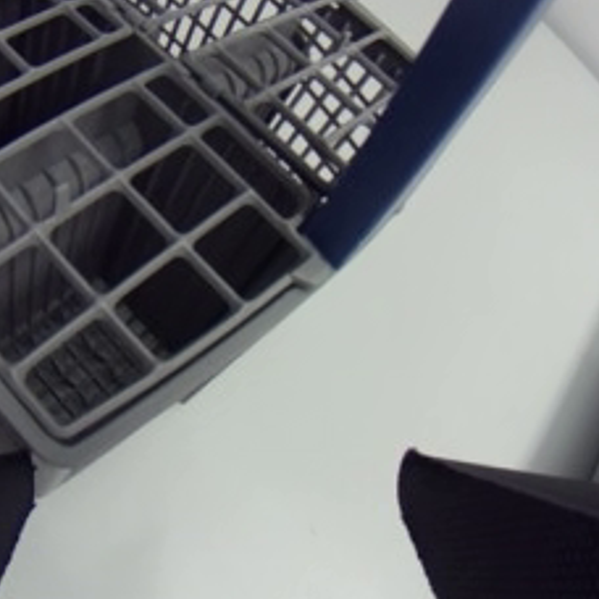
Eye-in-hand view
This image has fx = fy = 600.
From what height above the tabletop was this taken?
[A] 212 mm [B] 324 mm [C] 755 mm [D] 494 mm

[A]

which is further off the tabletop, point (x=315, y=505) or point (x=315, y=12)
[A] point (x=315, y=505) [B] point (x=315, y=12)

[B]

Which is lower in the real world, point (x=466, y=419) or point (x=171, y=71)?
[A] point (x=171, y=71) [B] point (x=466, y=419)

[B]

